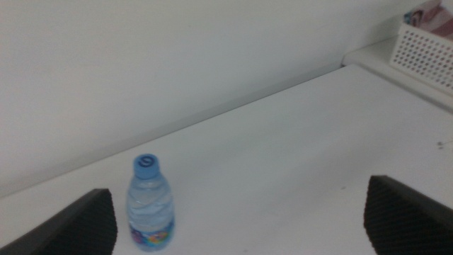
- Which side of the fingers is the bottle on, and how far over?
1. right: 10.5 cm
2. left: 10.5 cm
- 2. left: 10.5 cm
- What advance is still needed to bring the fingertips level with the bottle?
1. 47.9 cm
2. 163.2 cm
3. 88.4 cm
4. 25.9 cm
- 4. 25.9 cm
